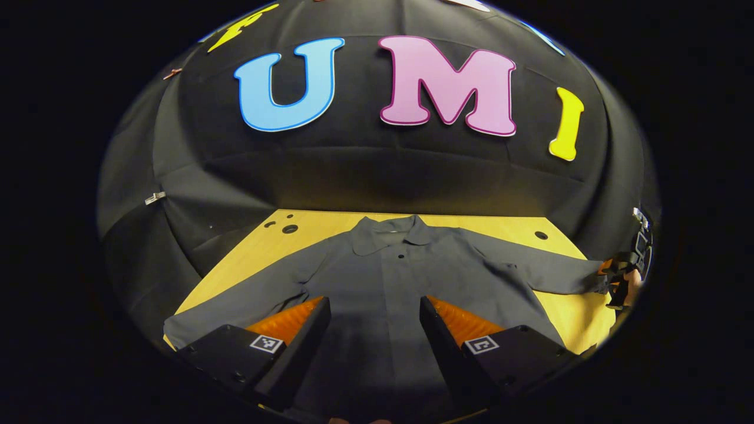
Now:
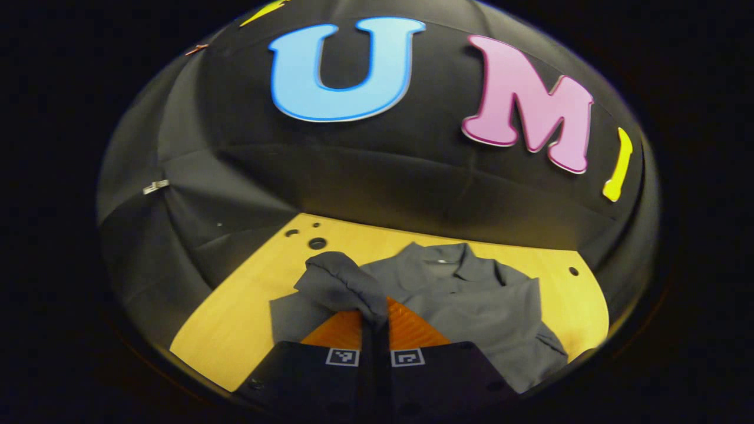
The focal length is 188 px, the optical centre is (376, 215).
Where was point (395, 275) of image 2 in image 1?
[350, 245]
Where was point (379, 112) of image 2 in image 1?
[317, 117]
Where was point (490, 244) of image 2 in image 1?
[446, 216]
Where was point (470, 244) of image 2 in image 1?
[422, 216]
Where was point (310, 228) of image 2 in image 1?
[284, 219]
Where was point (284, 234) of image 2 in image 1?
[263, 226]
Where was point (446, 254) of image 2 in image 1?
[398, 226]
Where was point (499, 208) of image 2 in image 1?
[437, 178]
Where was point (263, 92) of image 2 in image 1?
[234, 112]
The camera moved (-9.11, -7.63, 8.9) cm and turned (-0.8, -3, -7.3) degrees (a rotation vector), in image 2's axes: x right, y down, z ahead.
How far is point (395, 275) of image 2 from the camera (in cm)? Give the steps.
In image 1: (350, 245)
Lens distortion: too large to triangulate
Estimated depth ≈ 38.8 cm
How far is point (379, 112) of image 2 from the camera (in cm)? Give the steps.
In image 1: (317, 117)
Lens distortion: too large to triangulate
Estimated depth ≈ 29.7 cm
